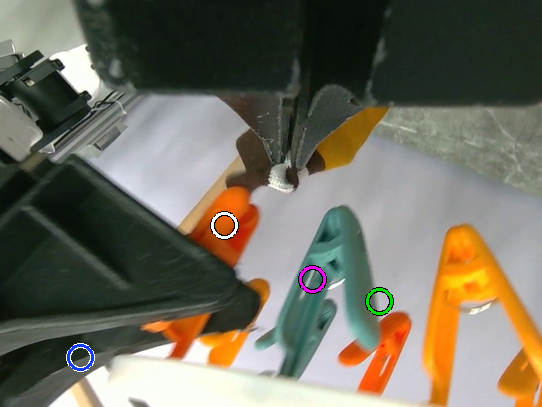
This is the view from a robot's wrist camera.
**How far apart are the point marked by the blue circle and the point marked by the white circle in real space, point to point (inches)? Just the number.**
3

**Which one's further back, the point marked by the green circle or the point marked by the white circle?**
point marked by the green circle

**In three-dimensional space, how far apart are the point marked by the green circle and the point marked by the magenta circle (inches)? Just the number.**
18

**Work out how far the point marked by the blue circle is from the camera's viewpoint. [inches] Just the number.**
5

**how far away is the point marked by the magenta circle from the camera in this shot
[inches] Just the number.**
4

